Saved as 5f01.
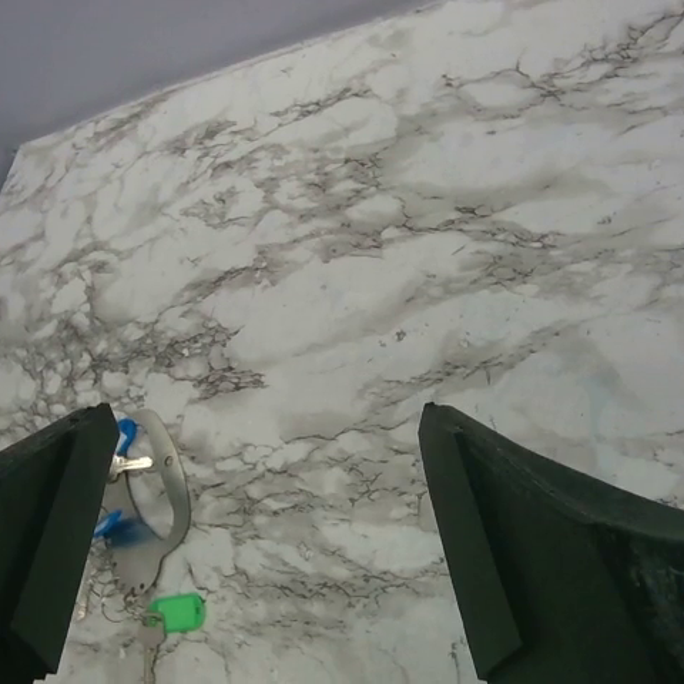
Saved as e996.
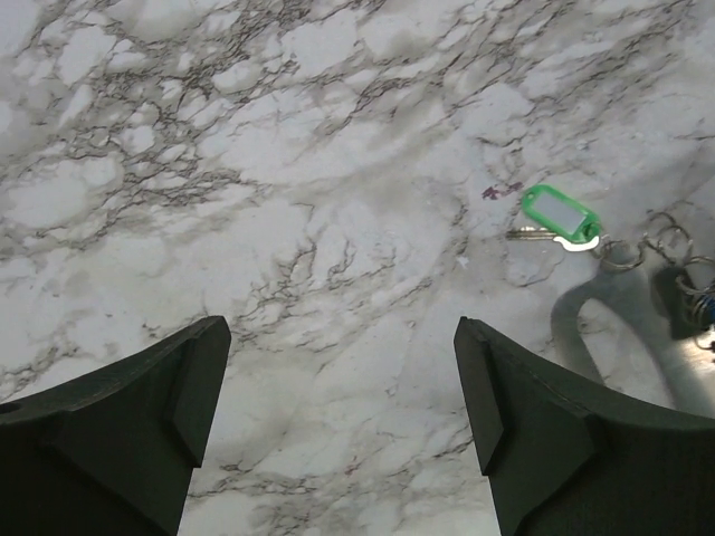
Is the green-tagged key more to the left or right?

right

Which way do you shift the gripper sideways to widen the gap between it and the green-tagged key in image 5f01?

right

